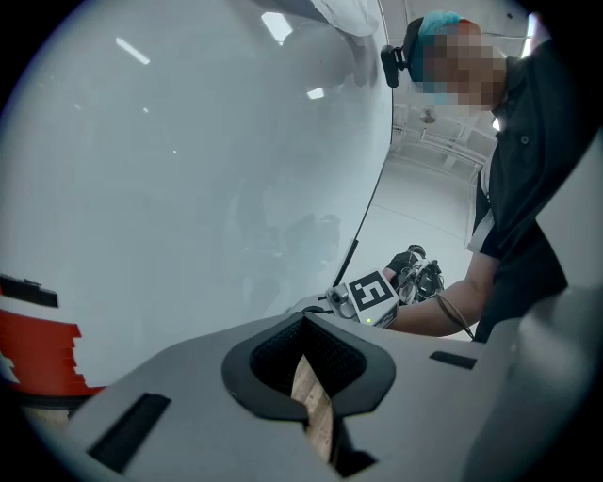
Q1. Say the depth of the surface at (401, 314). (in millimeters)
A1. 218

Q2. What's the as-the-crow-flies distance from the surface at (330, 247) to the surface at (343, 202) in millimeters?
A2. 109

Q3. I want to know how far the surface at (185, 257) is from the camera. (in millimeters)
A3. 81

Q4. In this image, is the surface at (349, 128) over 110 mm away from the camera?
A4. yes

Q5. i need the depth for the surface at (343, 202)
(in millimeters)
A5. 294

